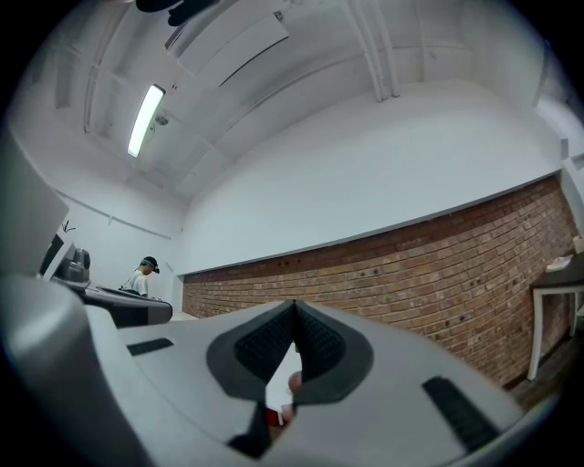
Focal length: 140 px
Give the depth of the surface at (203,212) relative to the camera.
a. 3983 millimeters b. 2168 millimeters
b. 2168 millimeters
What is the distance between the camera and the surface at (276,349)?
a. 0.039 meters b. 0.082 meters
b. 0.082 meters
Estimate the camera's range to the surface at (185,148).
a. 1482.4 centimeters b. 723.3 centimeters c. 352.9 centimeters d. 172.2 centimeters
d. 172.2 centimeters
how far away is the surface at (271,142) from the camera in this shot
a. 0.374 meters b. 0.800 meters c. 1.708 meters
c. 1.708 meters
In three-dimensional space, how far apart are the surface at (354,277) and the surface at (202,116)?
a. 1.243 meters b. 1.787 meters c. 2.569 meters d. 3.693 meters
c. 2.569 meters
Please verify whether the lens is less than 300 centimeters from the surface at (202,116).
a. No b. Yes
b. Yes
